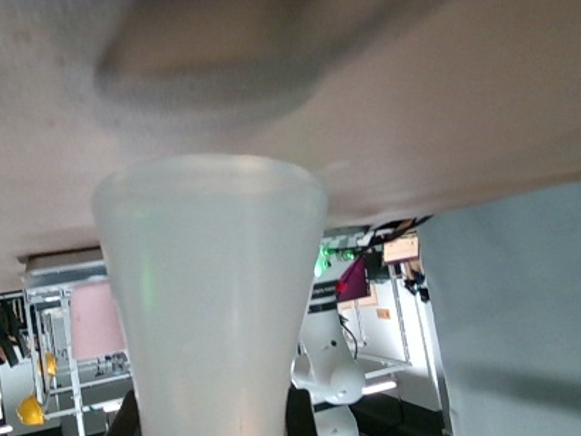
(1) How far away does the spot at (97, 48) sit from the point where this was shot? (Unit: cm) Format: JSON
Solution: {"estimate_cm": 12}
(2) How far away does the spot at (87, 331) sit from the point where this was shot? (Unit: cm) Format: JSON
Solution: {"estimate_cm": 63}
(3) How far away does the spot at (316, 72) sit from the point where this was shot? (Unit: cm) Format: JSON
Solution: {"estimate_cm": 16}
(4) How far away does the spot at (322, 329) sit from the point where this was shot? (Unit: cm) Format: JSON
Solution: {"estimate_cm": 132}
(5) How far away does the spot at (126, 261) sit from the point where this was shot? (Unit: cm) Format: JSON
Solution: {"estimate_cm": 14}
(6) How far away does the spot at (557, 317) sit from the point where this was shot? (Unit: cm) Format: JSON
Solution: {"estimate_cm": 171}
